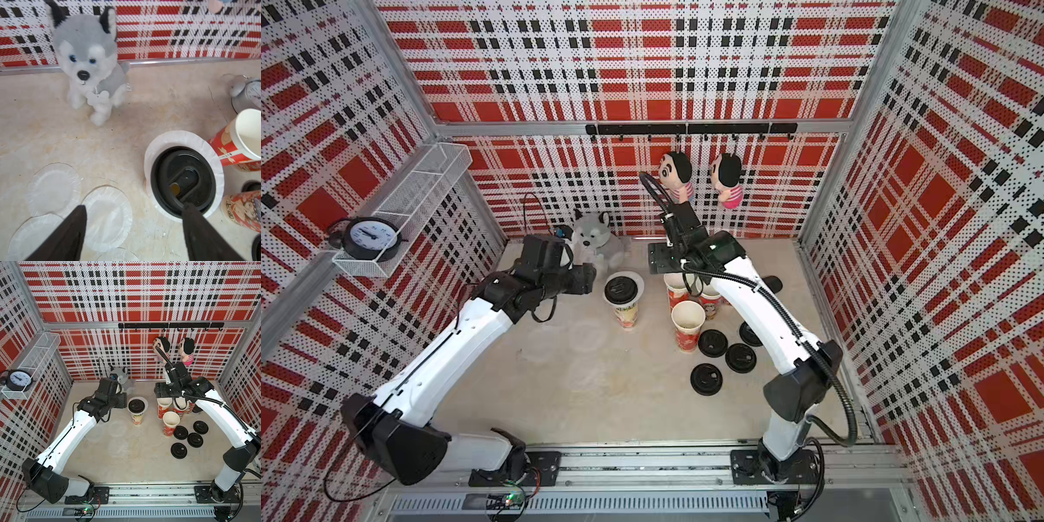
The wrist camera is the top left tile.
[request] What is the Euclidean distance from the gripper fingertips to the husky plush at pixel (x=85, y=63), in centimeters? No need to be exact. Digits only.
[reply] 25
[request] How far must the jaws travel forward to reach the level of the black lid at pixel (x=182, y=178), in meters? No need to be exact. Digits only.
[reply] 0.08
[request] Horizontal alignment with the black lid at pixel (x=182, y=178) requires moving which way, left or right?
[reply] right
